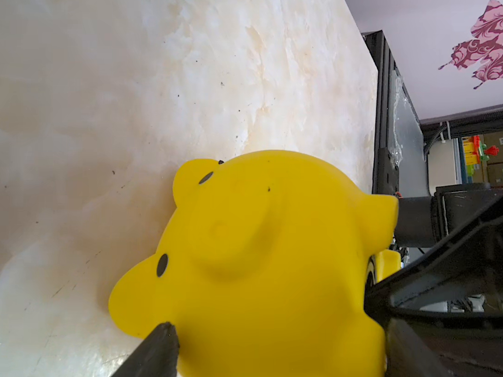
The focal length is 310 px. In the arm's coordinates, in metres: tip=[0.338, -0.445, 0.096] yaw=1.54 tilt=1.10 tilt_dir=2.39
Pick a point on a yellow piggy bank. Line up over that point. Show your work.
Yellow piggy bank: pixel (254, 274)
Spot straight below the gripper: (276, 341)
Error right in the image ≈ -0.007 m
Error up in the image ≈ 0.019 m
Image right, in the arm's axes = (cos(yaw), sin(yaw)) = (cos(1.54), sin(1.54)) = (0.031, 1.000)
Image up, in the arm's axes = (-sin(yaw), cos(yaw)) = (-1.000, 0.031)
Move = error right × image right + error up × image up = -0.007 × (0.031, 1.000) + 0.019 × (-1.000, 0.031) = (-0.019, -0.006) m
New position = tip + move = (0.338, -0.445) + (-0.019, -0.006) = (0.319, -0.451) m
Length of the move = √((-0.019)² + (-0.006)²) = 0.01992 m
Lined up before the move (within 0.02 m)? 0.01992 < 0.02, so yes
